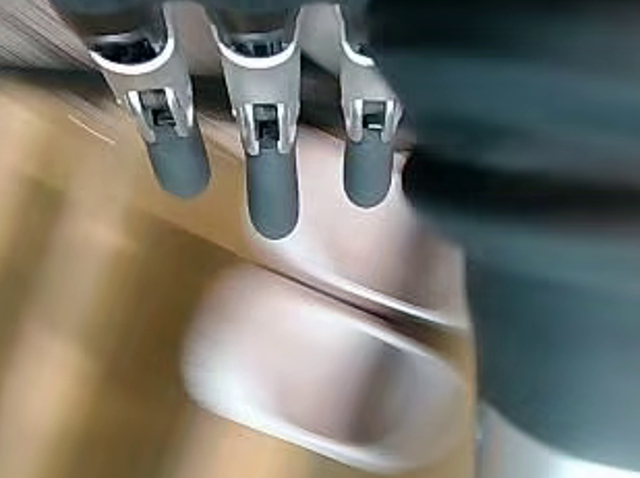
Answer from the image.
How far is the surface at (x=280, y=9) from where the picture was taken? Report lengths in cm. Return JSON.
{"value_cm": 7.7}
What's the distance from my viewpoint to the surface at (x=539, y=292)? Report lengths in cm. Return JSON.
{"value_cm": 7.8}
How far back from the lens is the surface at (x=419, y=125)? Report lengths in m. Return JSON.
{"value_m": 0.073}
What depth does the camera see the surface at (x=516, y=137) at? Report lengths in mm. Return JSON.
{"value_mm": 67}
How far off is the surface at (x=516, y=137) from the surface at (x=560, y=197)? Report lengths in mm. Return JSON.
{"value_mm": 10}
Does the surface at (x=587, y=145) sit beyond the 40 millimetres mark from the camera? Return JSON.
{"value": true}
